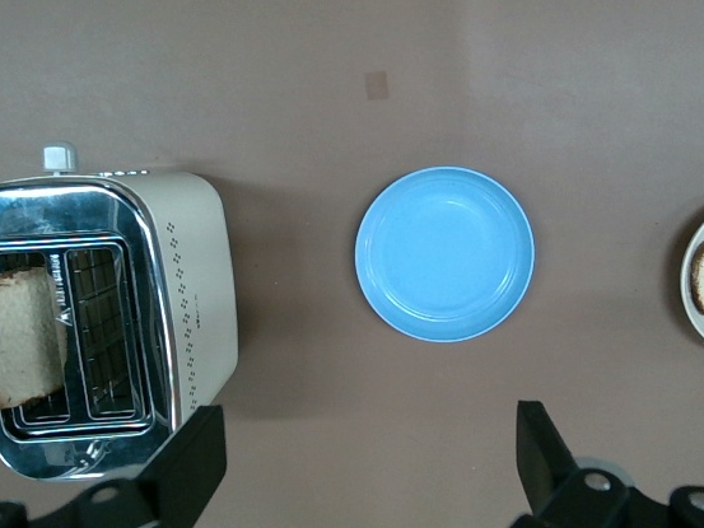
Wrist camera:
**From the camera's view, does the toaster sit to the right or to the left of the blue plate located at <444, 242>?**
left

**Can you tell whether the toaster is farther from the camera or closer to it than the blue plate located at <444, 242>?**
closer

**Quick one: down or up in the image to get the gripper clear of the toaster?**
down

